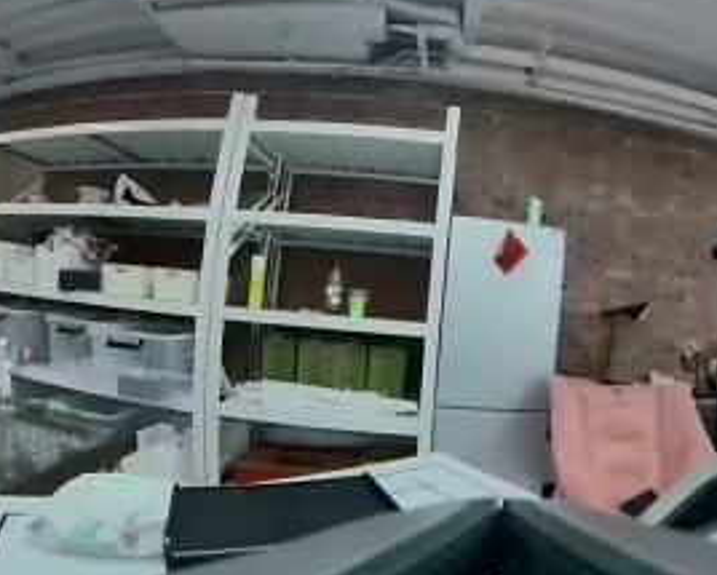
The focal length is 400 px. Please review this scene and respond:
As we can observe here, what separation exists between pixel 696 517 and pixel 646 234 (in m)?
2.621

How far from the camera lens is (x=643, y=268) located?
2118 mm

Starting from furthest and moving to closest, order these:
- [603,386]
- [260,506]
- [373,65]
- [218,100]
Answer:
[218,100]
[373,65]
[603,386]
[260,506]

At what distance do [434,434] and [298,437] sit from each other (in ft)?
3.189

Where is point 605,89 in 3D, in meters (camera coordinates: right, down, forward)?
(1.390, -1.224, 1.951)

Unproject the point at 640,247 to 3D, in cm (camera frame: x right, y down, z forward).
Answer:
(176.3, -27.8, 212.9)

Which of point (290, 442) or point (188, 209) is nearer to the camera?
point (188, 209)

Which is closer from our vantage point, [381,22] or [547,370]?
[547,370]

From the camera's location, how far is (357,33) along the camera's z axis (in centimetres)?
213.0

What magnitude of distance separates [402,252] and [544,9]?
1.687 metres

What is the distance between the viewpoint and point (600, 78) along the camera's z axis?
6.095 feet

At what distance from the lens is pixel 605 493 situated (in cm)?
119.4

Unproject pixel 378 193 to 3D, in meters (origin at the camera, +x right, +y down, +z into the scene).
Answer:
(0.107, -0.561, 2.425)

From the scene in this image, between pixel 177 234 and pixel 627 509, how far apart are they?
9.109 feet

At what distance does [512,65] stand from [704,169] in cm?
157.5

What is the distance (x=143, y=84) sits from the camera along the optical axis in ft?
9.307

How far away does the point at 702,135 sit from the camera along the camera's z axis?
2.067 meters

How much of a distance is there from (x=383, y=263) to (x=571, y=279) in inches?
45.02

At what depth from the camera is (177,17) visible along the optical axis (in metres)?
2.189

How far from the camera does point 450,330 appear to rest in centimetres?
172.0

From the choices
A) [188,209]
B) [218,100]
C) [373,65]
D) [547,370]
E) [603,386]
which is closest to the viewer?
[603,386]

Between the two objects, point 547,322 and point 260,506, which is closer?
point 260,506

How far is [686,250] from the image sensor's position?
6.767ft
